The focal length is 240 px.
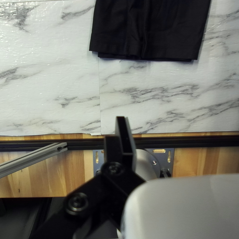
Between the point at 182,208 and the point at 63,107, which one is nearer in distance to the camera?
the point at 182,208

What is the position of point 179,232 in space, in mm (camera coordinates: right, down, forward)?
(16, 30, 66)

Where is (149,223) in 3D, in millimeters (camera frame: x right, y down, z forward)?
(8, 29, 68)

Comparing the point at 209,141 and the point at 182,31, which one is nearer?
the point at 182,31

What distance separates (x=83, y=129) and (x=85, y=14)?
0.771 ft

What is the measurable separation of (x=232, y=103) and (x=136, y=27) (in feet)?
0.852

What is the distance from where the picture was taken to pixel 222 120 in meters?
0.549

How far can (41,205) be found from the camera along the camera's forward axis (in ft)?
3.393

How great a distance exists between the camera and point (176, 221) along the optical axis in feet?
0.225

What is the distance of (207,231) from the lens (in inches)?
2.57

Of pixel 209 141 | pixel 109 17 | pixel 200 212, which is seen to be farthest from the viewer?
pixel 209 141

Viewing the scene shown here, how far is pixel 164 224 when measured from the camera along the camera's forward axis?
68mm

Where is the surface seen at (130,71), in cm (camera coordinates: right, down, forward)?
(2.1, -9.9, 49.8)

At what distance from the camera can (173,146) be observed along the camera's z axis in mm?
558

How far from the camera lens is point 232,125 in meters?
0.555

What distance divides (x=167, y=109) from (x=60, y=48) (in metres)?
0.258

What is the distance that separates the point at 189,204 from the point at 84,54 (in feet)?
1.459

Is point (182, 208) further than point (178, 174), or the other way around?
point (178, 174)

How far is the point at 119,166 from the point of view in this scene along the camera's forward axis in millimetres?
107

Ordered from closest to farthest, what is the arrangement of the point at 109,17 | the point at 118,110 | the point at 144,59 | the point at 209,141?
the point at 109,17
the point at 144,59
the point at 118,110
the point at 209,141

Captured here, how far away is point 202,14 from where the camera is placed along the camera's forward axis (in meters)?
0.459

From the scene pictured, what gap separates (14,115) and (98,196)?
0.468 metres

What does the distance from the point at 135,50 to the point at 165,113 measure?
15.3cm
